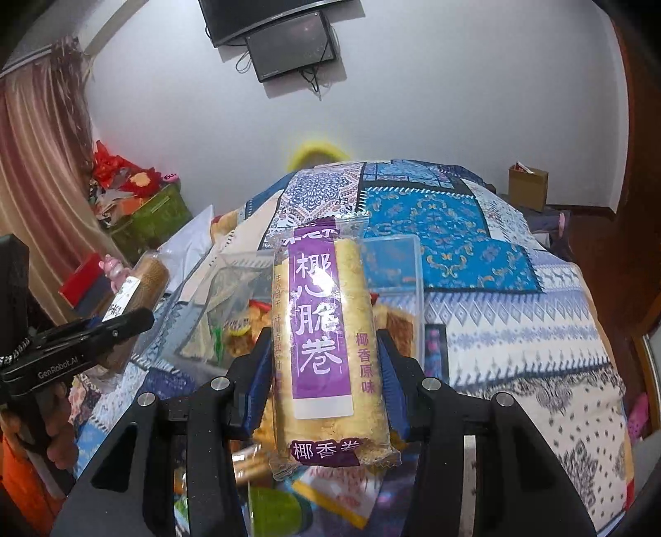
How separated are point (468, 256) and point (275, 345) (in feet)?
0.944

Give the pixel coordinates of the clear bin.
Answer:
(409, 264)

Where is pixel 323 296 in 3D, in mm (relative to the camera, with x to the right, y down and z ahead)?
(0, 10, 112)

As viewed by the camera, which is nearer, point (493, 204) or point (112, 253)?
point (493, 204)

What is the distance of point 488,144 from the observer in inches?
39.63

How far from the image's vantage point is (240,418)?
6.4 centimetres

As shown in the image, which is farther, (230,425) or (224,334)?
(224,334)

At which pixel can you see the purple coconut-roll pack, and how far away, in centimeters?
(327, 343), 10.1 centimeters

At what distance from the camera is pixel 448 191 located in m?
0.439

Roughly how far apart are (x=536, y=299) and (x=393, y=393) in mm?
276

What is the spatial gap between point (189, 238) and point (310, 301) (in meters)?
0.929

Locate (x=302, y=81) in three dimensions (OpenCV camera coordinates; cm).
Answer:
(-10.3, -95.4, 99.7)

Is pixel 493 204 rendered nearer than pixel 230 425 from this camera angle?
No

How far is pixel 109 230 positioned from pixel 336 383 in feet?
6.147

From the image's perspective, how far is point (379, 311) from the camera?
7.91 inches

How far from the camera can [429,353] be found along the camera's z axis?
0.229 meters

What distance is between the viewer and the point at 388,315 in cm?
19.8

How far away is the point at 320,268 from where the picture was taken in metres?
0.119

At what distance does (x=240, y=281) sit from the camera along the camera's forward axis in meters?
0.422
